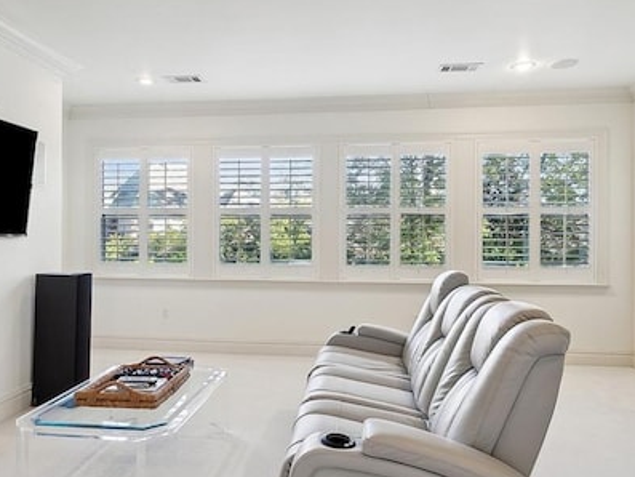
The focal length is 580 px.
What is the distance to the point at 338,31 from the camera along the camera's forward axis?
3.77 meters

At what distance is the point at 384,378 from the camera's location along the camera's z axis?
10.5ft

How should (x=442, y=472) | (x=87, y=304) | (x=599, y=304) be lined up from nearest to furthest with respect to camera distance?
(x=442, y=472)
(x=87, y=304)
(x=599, y=304)

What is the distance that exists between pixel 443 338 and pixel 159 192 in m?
4.00

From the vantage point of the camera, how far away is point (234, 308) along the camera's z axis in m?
5.92

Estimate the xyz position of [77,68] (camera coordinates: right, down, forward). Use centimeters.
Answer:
(-193, -137, 448)

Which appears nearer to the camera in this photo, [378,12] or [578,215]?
[378,12]

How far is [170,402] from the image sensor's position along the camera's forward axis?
2.87 m

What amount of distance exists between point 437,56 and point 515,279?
243 cm

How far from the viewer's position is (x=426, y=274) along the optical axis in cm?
580

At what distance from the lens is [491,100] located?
5640mm

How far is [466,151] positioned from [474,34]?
1.96 meters

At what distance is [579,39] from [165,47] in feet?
9.50

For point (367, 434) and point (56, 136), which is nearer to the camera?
point (367, 434)

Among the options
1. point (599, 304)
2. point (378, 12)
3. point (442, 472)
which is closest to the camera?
point (442, 472)

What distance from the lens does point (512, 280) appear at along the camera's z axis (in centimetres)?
570

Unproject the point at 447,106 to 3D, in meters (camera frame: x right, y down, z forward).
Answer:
(1.27, -1.30, 5.70)

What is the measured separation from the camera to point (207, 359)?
5607 mm

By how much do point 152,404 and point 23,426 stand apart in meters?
0.56

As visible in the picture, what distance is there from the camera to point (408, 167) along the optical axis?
229 inches

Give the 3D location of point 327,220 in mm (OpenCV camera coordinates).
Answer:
(91, -191, 5883)

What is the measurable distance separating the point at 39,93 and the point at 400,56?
8.95 ft
